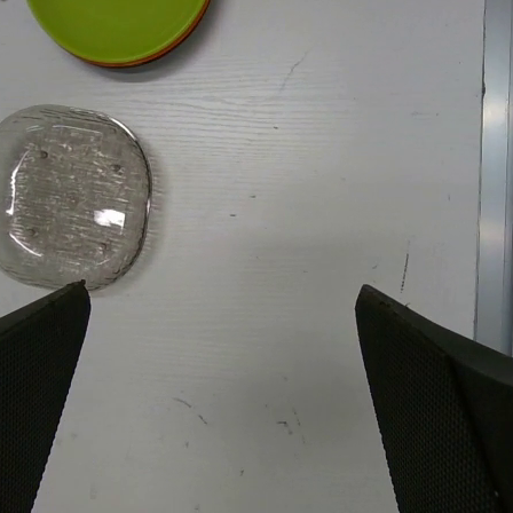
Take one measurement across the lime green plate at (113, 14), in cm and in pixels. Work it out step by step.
True size ≈ 13.3 cm
Edge pixels: (33, 14), (203, 14)
Size in the image = 203 - 33 = 170 px
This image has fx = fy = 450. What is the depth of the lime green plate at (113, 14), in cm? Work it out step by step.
Distance from the camera = focal length * true size / size in the image = 450 * 13.3 / 170 = 35.2 cm
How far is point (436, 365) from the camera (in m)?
0.09
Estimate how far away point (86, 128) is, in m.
0.37
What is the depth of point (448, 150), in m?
0.34
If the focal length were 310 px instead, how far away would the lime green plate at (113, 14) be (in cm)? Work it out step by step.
Distance from the camera = focal length * true size / size in the image = 310 * 13.3 / 170 = 24.3 cm
